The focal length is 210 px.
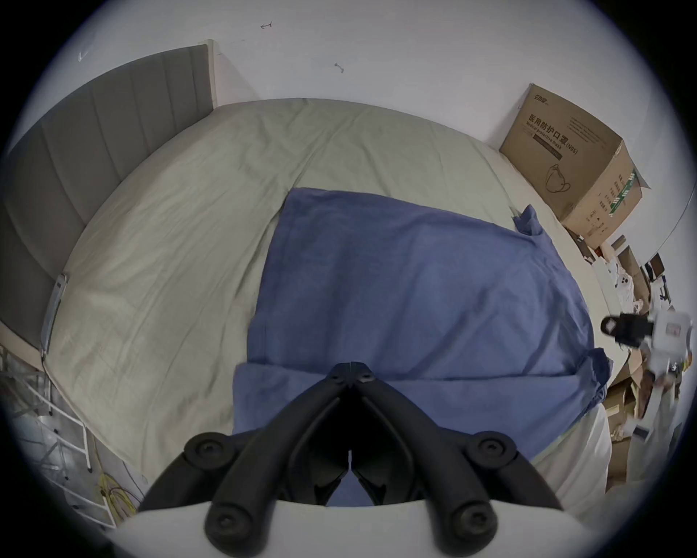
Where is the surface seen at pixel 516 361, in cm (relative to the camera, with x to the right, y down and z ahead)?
(21.6, 10.5, 19.5)

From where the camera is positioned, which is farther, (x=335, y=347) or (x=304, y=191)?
(x=304, y=191)

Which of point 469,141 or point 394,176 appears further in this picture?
point 469,141

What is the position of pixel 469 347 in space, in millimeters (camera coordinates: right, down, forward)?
(134, 75, 197)

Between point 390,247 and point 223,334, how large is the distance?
0.689 ft

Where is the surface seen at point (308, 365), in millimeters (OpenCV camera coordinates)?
(-34, 74, 166)

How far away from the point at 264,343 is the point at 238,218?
0.171 meters

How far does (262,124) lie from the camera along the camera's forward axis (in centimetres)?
43.8

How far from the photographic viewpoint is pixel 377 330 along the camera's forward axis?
0.191 m

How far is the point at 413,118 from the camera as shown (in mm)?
678

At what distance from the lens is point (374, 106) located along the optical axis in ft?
2.270

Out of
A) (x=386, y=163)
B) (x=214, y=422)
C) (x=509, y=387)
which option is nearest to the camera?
(x=214, y=422)

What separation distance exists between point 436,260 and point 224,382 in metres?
0.271

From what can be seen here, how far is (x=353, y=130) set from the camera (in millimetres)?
459

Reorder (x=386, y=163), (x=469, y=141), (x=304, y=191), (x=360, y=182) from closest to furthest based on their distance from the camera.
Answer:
1. (x=304, y=191)
2. (x=360, y=182)
3. (x=386, y=163)
4. (x=469, y=141)

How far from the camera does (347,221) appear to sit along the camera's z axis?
0.262 m

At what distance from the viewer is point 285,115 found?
0.495 metres

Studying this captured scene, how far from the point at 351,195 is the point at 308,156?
14.7cm

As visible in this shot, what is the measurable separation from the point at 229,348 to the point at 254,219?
165 millimetres

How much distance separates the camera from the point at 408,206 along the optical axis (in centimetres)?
30.2

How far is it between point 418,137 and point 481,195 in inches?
11.84

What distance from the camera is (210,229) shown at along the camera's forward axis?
227 mm

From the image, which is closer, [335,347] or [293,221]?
[335,347]
